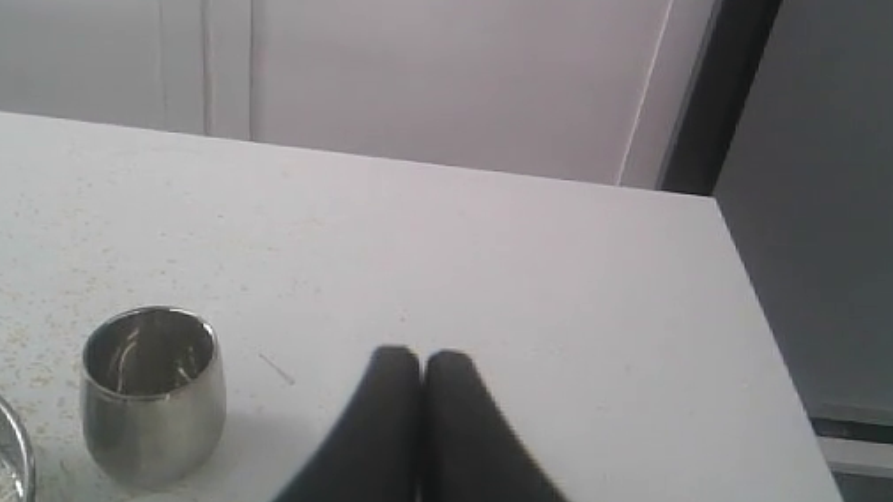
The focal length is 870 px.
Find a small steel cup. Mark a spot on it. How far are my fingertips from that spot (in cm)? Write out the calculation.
Where the fingertips would meet: pixel (418, 413), depth ≈ 12.0 cm
Small steel cup: pixel (154, 398), depth ≈ 42.5 cm
Ahead = object depth − fingertip depth = 42.5 − 12.0 = 30.5 cm
Right of the fingertips ≈ -12.9 cm
Down from the fingertips ≈ 7.3 cm
Total distance = √(ahead² + right² + down²) = √(30.5² + (-12.9)² + 7.3²) = 33.9 cm
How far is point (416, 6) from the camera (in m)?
1.055
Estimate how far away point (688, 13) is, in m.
1.026
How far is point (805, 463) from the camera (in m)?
0.532
